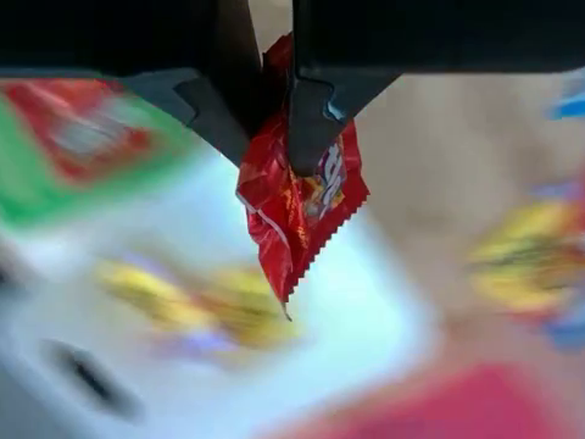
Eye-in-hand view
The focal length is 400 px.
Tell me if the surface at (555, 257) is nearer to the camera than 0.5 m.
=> Yes
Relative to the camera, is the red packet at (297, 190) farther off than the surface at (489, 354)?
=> No
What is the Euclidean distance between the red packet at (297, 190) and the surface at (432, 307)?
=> It comes to 0.190 m.
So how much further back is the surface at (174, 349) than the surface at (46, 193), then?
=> The surface at (174, 349) is farther by 0.064 m.
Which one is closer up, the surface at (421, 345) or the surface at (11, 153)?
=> The surface at (11, 153), by the look of it.
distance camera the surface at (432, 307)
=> Looks like 0.267 m.
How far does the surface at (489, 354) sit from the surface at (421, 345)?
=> Approximately 0.049 m.
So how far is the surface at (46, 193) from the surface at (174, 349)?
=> My estimate is 0.139 m.
